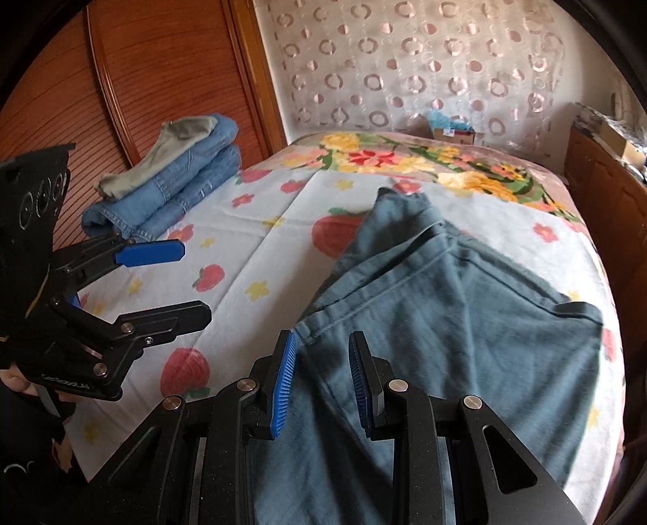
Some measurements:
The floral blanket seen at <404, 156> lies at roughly ninety-three centimetres from the camera.
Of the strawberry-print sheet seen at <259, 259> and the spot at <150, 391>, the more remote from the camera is the strawberry-print sheet seen at <259, 259>.
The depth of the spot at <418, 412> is seven centimetres.
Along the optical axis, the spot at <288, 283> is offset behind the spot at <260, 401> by thirteen centimetres.
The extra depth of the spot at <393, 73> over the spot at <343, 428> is one hundred twenty centimetres.
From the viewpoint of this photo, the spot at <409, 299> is sixteen centimetres away.
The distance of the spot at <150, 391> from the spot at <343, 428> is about sixteen centimetres.
